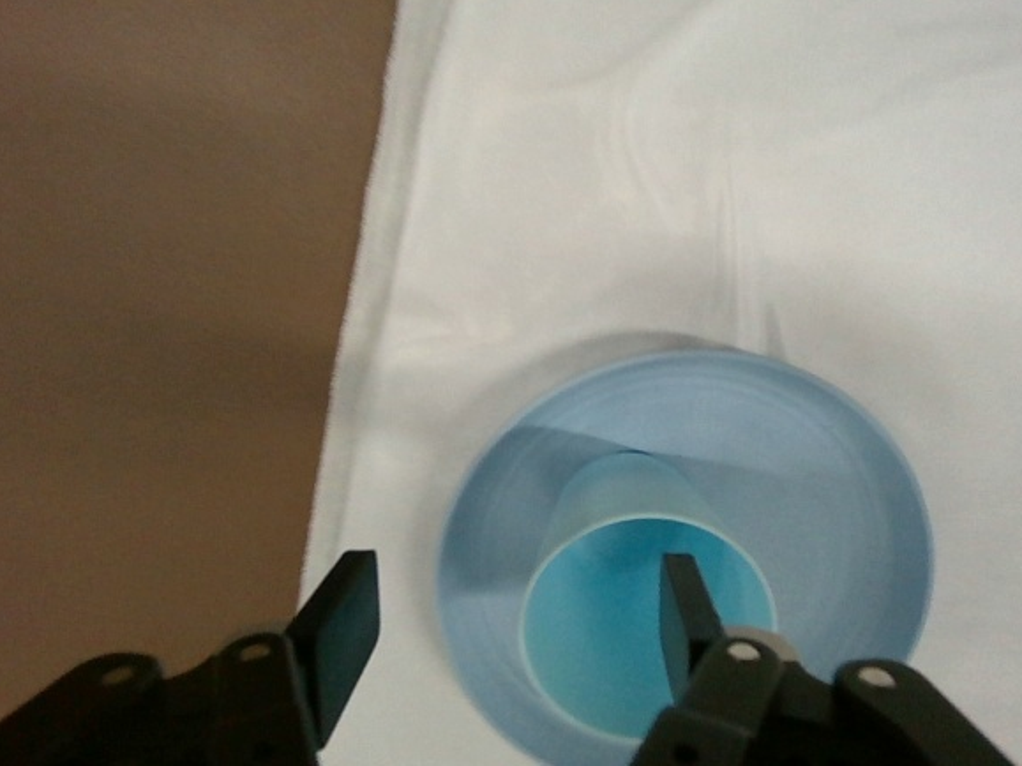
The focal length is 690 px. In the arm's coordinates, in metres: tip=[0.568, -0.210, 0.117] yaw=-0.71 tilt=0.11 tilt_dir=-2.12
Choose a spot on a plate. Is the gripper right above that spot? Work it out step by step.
Plate: pixel (839, 449)
Spot straight below the gripper: (528, 452)
Gap right in the image ~ 0.125 m
Gap up in the image ~ -0.002 m
Image right, in the arm's axes = (cos(yaw), sin(yaw)) = (cos(-0.71), sin(-0.71)) = (0.758, -0.652)
Image up, in the arm's axes = (-sin(yaw), cos(yaw)) = (0.652, 0.758)
Move = gap right * image right + gap up * image up = 0.125 * (0.758, -0.652) + (-0.002) * (0.652, 0.758) = (0.093, -0.083) m
New position = tip + move = (0.568, -0.210) + (0.093, -0.083) = (0.661, -0.293) m
Distance to move = sqrt(0.093**2 + (-0.083)**2) = 0.125 m
Lined up (within 0.02 m)? 0.125 >= 0.02, so no
